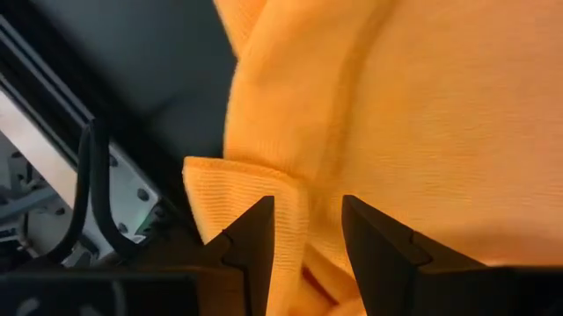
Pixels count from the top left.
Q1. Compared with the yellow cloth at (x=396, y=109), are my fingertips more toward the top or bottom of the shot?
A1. Bottom

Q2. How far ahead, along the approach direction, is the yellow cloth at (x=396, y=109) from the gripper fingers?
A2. 0.7 cm

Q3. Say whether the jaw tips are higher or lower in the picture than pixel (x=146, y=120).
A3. Lower

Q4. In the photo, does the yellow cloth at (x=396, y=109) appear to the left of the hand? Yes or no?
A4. No

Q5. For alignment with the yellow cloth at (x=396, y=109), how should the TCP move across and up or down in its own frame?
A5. 3.1 cm to the right, 3.8 cm up

